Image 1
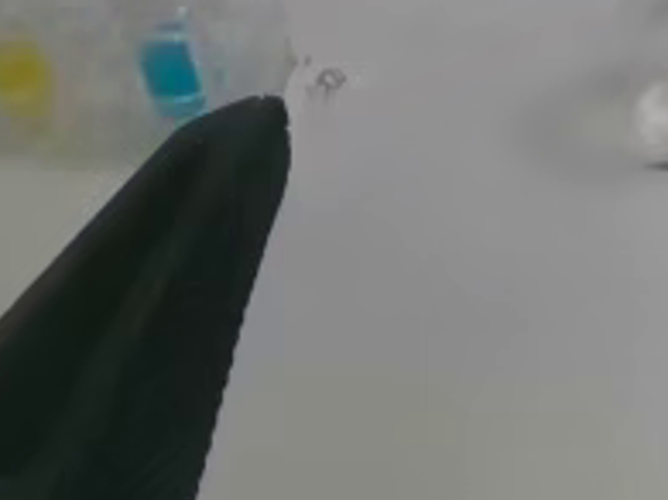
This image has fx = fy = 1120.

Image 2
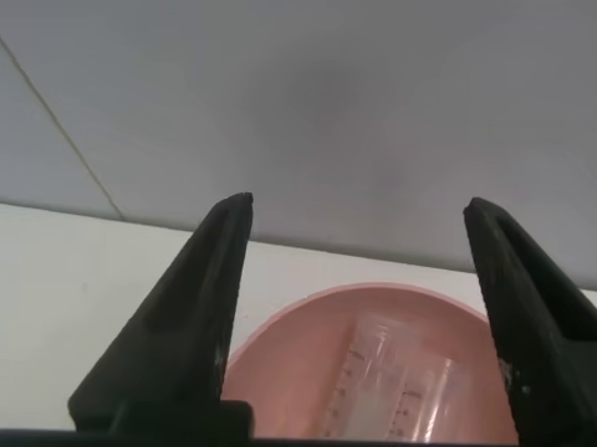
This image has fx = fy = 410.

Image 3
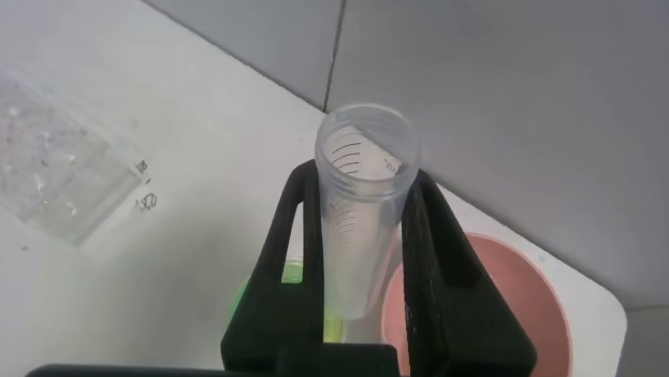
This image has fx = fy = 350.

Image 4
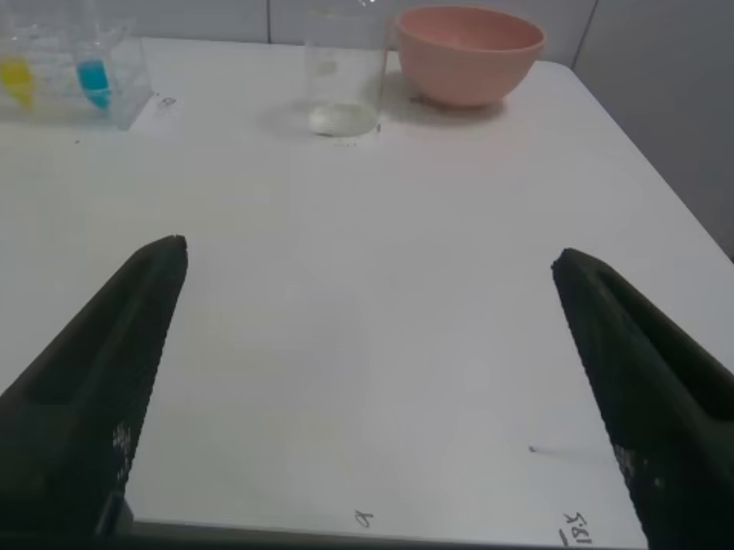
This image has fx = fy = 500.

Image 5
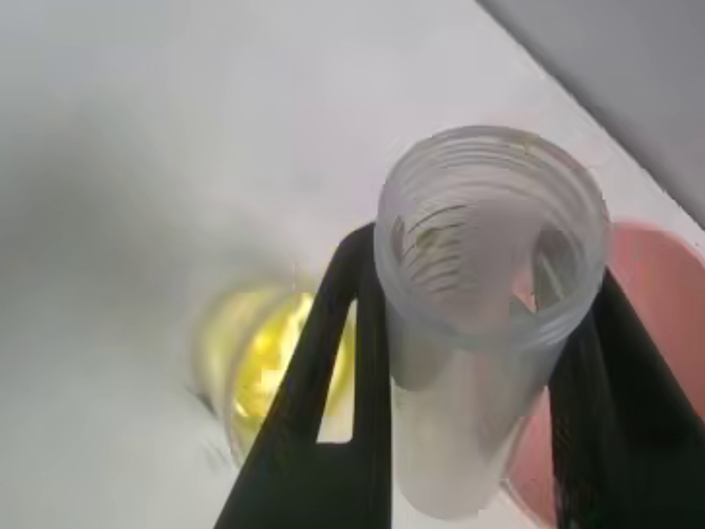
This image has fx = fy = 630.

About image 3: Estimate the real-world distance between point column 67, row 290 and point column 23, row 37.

315 millimeters.

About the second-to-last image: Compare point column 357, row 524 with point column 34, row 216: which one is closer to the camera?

Point column 357, row 524.

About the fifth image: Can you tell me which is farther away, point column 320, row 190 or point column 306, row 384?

Point column 320, row 190.

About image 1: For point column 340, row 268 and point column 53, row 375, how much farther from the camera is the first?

357 millimeters.

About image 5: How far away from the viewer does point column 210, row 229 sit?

291 millimeters.

